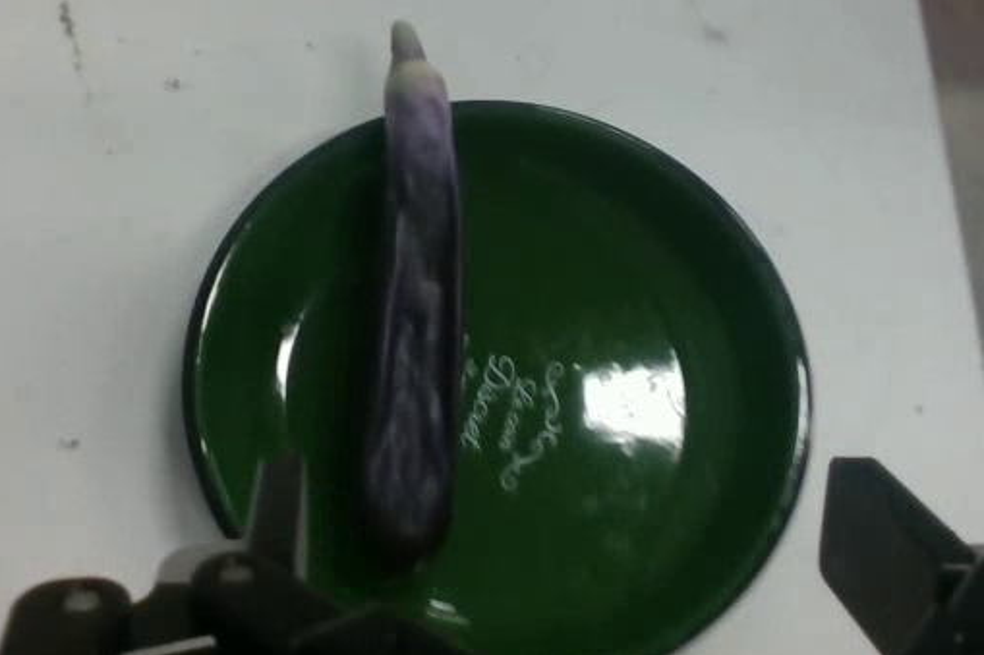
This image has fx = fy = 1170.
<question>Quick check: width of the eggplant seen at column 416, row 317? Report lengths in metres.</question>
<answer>0.027</answer>
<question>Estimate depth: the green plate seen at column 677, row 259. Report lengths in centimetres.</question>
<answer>45.4</answer>
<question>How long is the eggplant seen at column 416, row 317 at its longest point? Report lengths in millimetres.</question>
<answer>178</answer>
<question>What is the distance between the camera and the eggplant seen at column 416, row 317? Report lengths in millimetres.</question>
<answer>410</answer>
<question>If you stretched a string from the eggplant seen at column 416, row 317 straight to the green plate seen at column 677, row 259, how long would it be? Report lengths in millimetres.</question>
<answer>114</answer>
